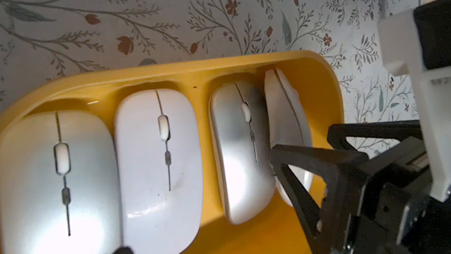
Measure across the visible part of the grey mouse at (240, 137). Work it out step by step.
True span ≈ 10.4 cm
Edge pixels: (235, 82), (249, 219)
Apparent span = √((249 − 235)² + (219 − 82)²) = 138 px
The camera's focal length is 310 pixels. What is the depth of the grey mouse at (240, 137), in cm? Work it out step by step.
Depth = focal length × true span / apparent span = 310 × 10.4 / 138 = 23.4 cm
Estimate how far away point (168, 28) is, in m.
0.228
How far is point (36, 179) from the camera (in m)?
0.153
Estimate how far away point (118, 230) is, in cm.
18.0
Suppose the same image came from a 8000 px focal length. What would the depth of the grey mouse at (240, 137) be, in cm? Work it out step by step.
Depth = focal length × true span / apparent span = 8000 × 10.4 / 138 = 602.9 cm
